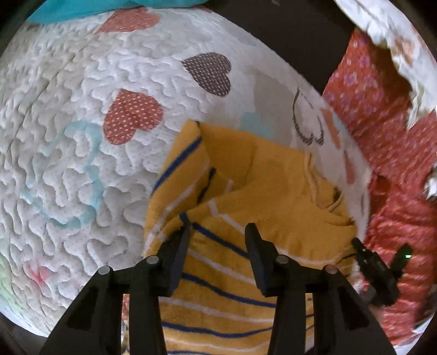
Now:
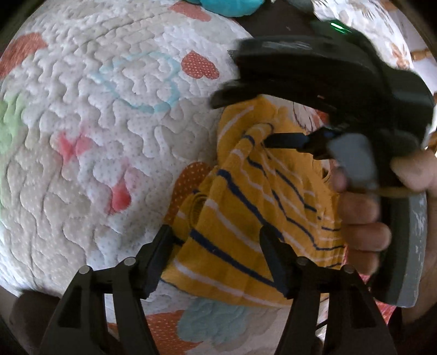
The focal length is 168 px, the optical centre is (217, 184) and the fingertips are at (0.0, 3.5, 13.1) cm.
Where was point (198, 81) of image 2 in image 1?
[128, 146]
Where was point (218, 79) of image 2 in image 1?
[161, 125]
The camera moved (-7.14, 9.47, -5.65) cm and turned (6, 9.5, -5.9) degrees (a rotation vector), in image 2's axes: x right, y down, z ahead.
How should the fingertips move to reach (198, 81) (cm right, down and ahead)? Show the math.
Match in image 1: (128, 146)
Lens distortion: significant, but it mostly cancels in the depth
With the camera's turn undone = (128, 146) rotated by (-6, -9.5, 5.9) degrees = (95, 150)
Parallax in x = 95 − 198 = -103 px
Pixels from centre = 95 − 217 = -122 px
Depth = (focal length × move right − pixels from centre × move ahead) ÷ parallax = (168 × (-7.14) − (-122) × (-5.65)) ÷ (-103) = (-1199.52 − 689.3) ÷ (-103) = -1888.82 ÷ (-103) = 18.3 cm
Right of the camera ≈ -2.3 cm
Down from the camera ≈ -12.9 cm
Offset = (right, down, depth) − fingertips = (-2.3, -12.9, 18.3) − (0.0, 3.5, 13.1) = (-2.3, -16.4, 5.2) cm
Is that point where the fingertips would close? no
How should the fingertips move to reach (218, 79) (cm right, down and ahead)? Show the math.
Match in image 1: (161, 125)
Lens distortion: significant, but it mostly cancels in the depth
With the camera's turn undone = (161, 125) rotated by (-6, -9.5, 5.9) degrees = (136, 134)
Parallax in x = 136 − 218 = -82 px
Pixels from centre = 136 − 217 = -81 px
Depth = (focal length × move right − pixels from centre × move ahead) ÷ parallax = (168 × (-7.14) − (-81) × (-5.65)) ÷ (-82) = (-1199.52 − 457.65) ÷ (-82) = -1657.17 ÷ (-82) = 20.2 cm
Right of the camera ≈ 0.2 cm
Down from the camera ≈ -14.5 cm
Offset = (right, down, depth) − fingertips = (0.2, -14.5, 20.2) − (0.0, 3.5, 13.1) = (0.2, -18.0, 7.1) cm
Is that point where the fingertips would close? no
